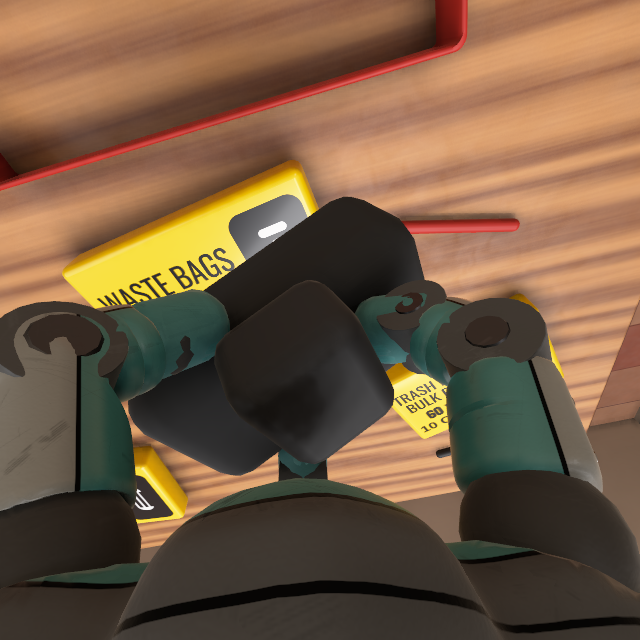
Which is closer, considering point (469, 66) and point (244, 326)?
point (244, 326)

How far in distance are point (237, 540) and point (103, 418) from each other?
0.153 feet

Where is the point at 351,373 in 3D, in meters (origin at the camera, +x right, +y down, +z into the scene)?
(0.008, 0.014, 0.087)

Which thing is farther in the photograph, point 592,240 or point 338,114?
point 592,240

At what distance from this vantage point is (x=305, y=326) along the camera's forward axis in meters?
0.08

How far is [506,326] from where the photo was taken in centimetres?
7.5

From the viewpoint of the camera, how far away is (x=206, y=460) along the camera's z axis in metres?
0.13

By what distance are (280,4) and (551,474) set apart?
0.39m

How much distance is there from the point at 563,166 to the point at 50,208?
59.5 cm

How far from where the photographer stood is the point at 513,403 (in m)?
0.06

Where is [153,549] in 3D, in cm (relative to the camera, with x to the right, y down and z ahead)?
(-106.1, 146.3, 214.9)

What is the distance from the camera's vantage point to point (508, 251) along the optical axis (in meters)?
0.46

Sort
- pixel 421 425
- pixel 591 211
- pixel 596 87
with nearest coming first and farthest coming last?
pixel 596 87, pixel 591 211, pixel 421 425

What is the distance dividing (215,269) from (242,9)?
0.786 ft

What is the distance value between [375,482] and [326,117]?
76.4 cm

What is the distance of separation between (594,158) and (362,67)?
290mm

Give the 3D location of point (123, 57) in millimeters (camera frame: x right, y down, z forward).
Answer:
(-181, -241, 310)

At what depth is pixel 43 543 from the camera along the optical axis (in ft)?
0.15

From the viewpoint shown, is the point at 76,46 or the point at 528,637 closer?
the point at 528,637

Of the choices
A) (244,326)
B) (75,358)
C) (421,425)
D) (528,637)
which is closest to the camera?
(528,637)

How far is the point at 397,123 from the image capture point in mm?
356

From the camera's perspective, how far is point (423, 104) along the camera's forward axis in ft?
1.14

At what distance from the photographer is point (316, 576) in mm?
25
